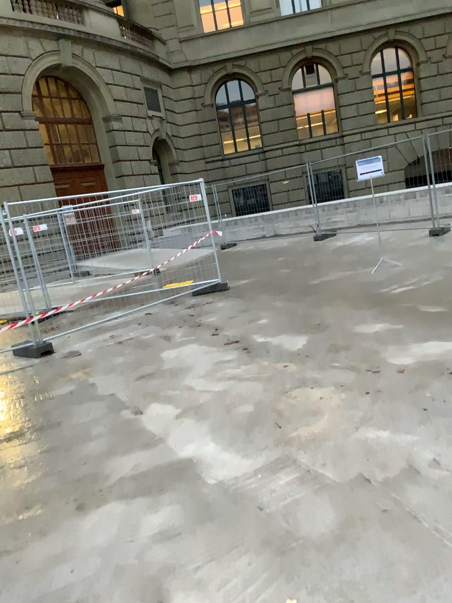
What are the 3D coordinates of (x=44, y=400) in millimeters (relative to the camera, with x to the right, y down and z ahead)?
(-1636, 958, 4535)

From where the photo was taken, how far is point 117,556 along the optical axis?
2.22m

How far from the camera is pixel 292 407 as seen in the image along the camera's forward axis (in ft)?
11.5

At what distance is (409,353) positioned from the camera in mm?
4070

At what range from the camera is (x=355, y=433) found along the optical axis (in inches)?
117

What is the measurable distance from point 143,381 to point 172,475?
71.3 inches

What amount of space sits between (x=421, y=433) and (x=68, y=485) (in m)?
2.06

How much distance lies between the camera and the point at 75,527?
250 centimetres

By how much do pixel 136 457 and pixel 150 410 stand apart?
2.45 feet

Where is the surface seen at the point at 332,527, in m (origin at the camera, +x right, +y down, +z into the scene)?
(0.46, 1.01, 2.16)

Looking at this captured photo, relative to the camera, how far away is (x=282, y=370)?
4.29 meters

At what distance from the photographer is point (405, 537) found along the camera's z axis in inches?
79.7

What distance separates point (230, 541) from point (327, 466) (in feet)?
2.37

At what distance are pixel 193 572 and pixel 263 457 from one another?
3.06ft

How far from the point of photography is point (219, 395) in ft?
12.9

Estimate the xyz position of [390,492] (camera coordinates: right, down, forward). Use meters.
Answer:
(0.77, 0.92, 2.33)

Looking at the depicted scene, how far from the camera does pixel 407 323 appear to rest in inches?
195
